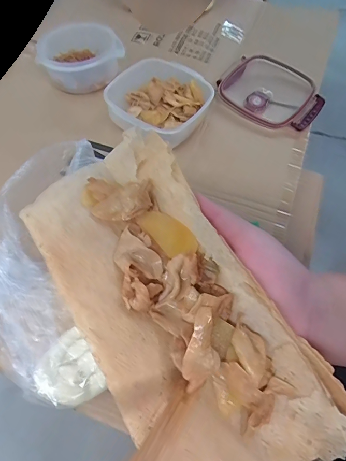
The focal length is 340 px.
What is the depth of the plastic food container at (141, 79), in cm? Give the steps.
Opposite edges: (109, 83), (203, 117)
Real size ≈ 16.6 cm
Size in pixels = √((203 - 109)² + (117 - 83)²) = 100 px
Depth = focal length × real size / size in pixels = 340 × 16.6 / 100 = 56.4 cm
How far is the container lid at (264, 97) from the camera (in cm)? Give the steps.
Opposite edges: (231, 70), (315, 118)
Real size ≈ 17.9 cm
Size in pixels = √((315 - 231)² + (118 - 70)²) = 97 px
Depth = focal length × real size / size in pixels = 340 × 17.9 / 97 = 62.7 cm
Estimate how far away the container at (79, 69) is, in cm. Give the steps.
Opposite edges: (35, 55), (125, 55)
Real size ≈ 16.4 cm
Size in pixels = 125 - 35 = 90 px
Depth = focal length × real size / size in pixels = 340 × 16.4 / 90 = 62.0 cm
